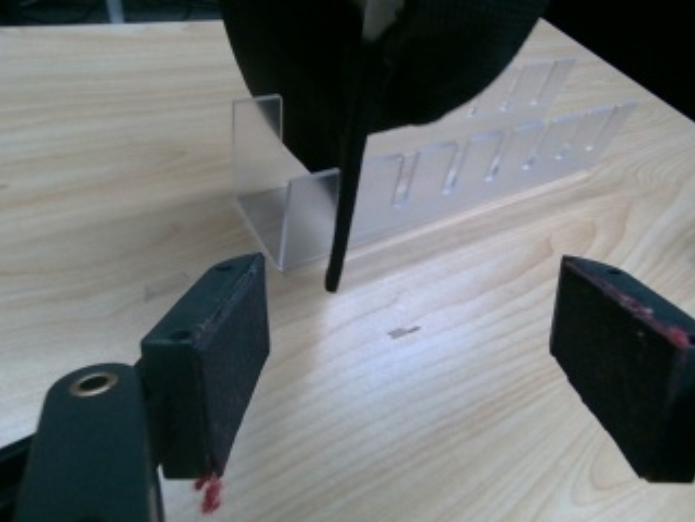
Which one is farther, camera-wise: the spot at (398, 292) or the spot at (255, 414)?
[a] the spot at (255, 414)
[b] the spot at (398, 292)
[b] the spot at (398, 292)
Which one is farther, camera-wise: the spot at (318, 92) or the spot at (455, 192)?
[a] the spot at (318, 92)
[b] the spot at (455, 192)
[b] the spot at (455, 192)
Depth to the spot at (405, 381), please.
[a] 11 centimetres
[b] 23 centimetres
[b] 23 centimetres
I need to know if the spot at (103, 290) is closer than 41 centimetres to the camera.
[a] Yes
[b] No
[a] Yes
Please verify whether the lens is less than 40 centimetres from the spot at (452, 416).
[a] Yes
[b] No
[a] Yes
